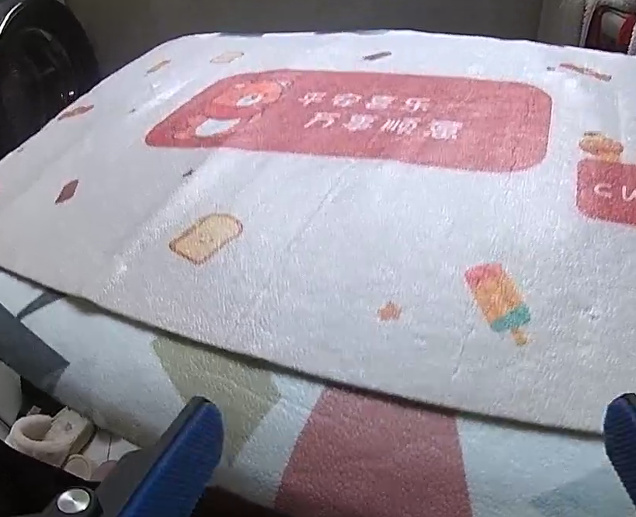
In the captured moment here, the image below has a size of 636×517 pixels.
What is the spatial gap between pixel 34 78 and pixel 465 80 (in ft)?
3.500

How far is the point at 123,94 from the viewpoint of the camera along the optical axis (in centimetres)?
58.5

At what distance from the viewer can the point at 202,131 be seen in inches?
17.30

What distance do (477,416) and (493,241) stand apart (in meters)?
0.109

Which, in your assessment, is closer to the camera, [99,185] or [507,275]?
[507,275]

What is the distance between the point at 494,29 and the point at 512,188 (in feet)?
3.790

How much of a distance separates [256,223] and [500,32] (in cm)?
122.1

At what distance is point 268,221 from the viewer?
0.307 meters

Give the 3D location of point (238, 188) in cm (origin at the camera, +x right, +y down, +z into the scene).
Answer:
(-5.9, -5.1, 34.5)

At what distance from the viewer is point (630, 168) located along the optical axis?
0.282 meters

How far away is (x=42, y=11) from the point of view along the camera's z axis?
0.904 metres

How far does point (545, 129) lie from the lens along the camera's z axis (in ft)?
1.108

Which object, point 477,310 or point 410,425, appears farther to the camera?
point 477,310

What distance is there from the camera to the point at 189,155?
0.402m

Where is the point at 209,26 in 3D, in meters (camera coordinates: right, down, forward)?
(-0.326, -0.635, 1.196)

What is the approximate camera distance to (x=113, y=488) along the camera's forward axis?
0.080 m

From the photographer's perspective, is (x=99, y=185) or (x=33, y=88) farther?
(x=33, y=88)
